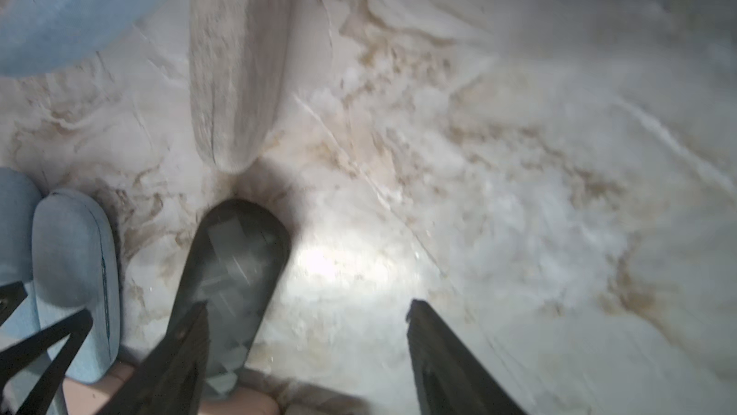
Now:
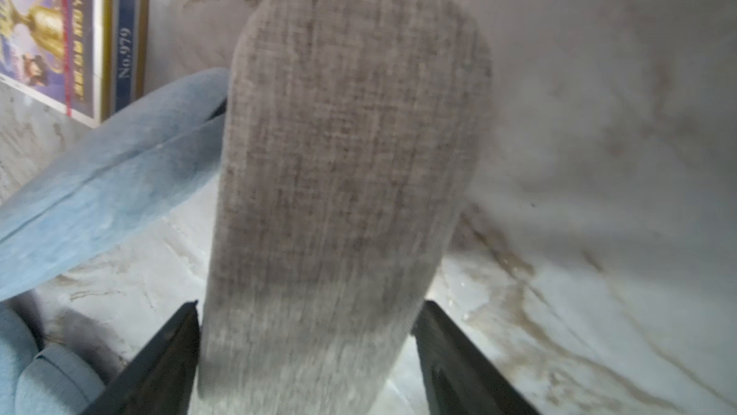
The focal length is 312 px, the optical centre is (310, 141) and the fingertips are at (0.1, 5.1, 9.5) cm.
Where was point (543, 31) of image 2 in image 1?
out of view
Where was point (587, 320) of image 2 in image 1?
[401, 1]
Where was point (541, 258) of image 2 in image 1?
out of view
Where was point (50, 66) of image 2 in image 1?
out of view
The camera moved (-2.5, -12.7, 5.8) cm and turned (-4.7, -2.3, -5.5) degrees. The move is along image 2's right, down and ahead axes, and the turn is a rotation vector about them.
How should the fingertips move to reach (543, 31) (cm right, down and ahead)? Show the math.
In image 1: out of view, so can't triangulate
Depth by eye ~ 8.2 cm
Right of the camera ~ 6.1 cm
Down from the camera ~ -2.7 cm
From the fingertips = (right, down, depth) - fingertips = (6.1, -2.7, 8.2) - (0.1, 5.1, 9.5) = (6.0, -7.8, -1.3) cm
If I closed now, would that point be between the fingertips? no
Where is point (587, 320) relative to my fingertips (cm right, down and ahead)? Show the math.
In image 1: (401, 1)
Lens distortion: small
Without the rotation = (401, 1) rotated by (4.7, 2.3, 5.5) degrees = (434, -22)
Disparity in y = -22 - 320 = -342 px
Pixels from centre = -22 - 141 = -163 px
Depth = (focal length * move down - pixels from centre * move ahead) / disparity = (312 * (-12.7) - (-163) * 5.8) / (-342) = (-3962.4 - (-945.4)) / (-342) = -3017 / (-342) = 8.8 cm
Right of the camera ~ 7.9 cm
Down from the camera ~ 4.7 cm
From the fingertips = (right, down, depth) - fingertips = (7.9, 4.7, 8.8) - (0.1, 5.1, 9.5) = (7.8, -0.4, -0.7) cm
If I closed now, would that point be between the fingertips? no
